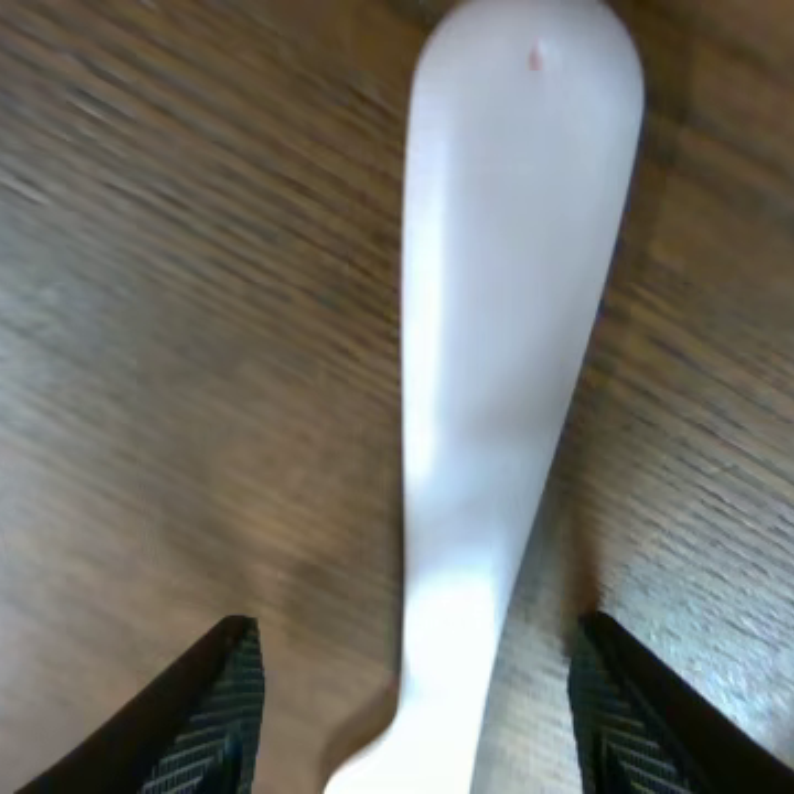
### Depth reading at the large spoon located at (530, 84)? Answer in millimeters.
68 millimetres

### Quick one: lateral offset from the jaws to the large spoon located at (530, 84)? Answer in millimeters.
right 11 millimetres

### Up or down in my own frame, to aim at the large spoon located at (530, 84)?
up

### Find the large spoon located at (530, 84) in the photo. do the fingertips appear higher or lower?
lower

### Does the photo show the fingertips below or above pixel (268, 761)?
above

